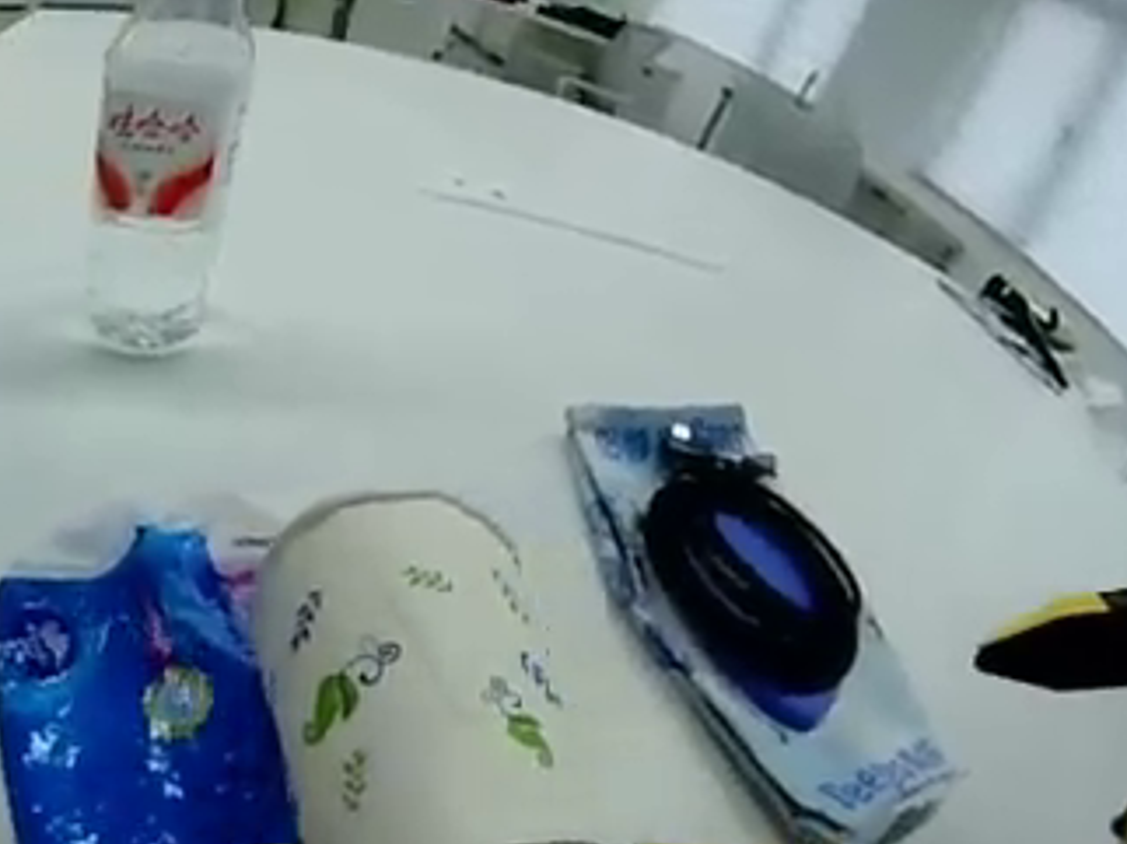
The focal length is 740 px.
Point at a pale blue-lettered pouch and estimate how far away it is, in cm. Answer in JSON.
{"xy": [845, 765], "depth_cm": 23.2}
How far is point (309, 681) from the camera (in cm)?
13.4
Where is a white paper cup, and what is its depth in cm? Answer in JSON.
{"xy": [442, 772], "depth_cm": 11.2}
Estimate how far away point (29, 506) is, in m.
0.213
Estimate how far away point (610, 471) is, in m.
0.313
